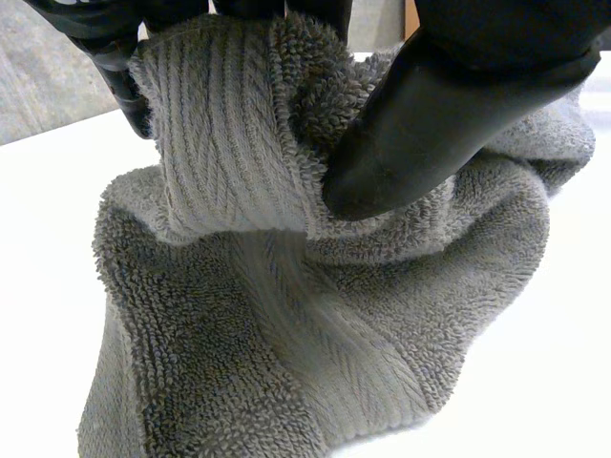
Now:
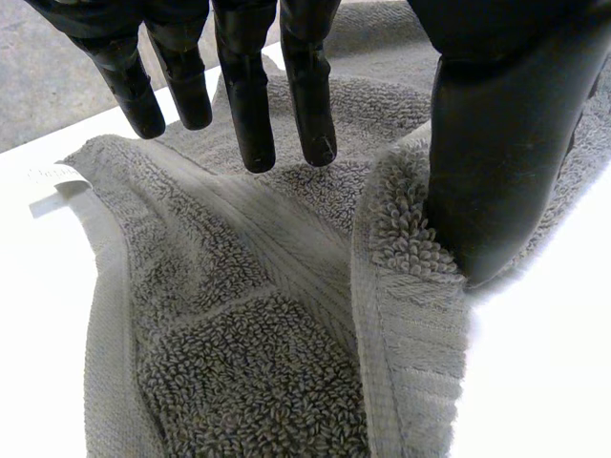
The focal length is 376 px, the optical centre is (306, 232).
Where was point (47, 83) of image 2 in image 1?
out of view
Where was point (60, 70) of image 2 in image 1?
out of view
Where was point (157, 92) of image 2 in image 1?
[35, 137]
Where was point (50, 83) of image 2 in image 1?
out of view
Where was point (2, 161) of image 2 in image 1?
out of view
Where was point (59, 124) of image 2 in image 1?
out of view
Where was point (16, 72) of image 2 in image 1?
out of view
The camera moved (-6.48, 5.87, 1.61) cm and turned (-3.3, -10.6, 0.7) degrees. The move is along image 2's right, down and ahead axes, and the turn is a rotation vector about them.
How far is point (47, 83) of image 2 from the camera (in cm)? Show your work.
Same point in image 1: out of view, so can't triangulate
Depth ≈ 56.2 cm
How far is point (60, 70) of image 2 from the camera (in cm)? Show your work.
Same point in image 1: out of view, so can't triangulate
Depth ≈ 56.7 cm
